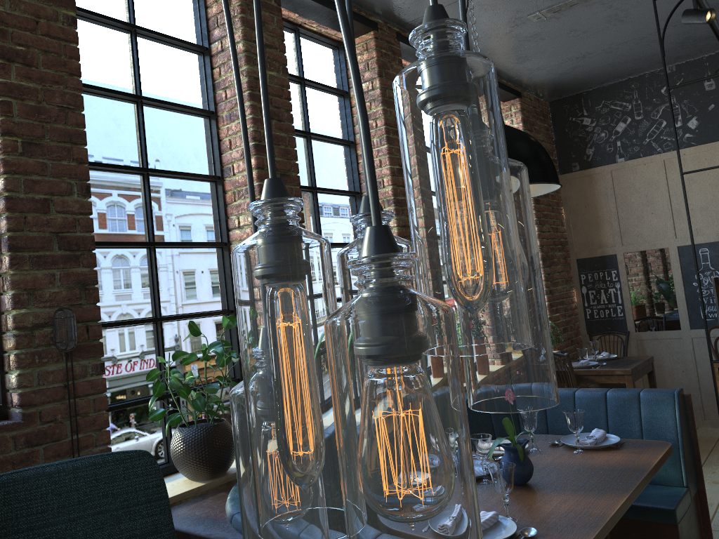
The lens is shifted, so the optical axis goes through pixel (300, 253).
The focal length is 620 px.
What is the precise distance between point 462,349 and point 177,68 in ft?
9.63

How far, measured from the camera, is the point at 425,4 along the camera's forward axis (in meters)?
3.99

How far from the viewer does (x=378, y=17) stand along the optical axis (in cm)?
406

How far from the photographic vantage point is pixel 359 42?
408 cm

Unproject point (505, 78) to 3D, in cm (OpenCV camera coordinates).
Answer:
(185, -158, 561)

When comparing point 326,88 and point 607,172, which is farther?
point 607,172

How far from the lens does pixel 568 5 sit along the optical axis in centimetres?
391

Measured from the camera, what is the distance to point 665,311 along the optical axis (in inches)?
227

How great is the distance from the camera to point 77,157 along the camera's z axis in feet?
7.50

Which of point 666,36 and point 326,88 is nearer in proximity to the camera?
point 326,88

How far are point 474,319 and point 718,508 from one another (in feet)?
14.3

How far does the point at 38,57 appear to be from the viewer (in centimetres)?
224

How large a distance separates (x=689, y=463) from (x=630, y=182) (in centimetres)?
345

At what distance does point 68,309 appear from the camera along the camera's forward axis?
2.14 meters

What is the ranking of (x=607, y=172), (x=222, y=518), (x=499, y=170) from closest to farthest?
1. (x=499, y=170)
2. (x=222, y=518)
3. (x=607, y=172)

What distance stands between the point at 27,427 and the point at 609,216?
18.8 ft

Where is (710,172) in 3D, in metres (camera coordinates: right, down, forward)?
(3.66, -0.72, 5.53)

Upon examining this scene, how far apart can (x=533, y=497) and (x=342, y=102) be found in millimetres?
2694

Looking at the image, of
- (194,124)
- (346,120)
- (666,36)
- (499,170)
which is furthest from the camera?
(666,36)

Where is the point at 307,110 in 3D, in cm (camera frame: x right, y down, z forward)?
(4, -88, 380)

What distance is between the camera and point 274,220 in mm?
469

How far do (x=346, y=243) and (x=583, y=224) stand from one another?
347 cm

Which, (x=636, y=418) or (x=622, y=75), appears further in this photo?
(x=622, y=75)
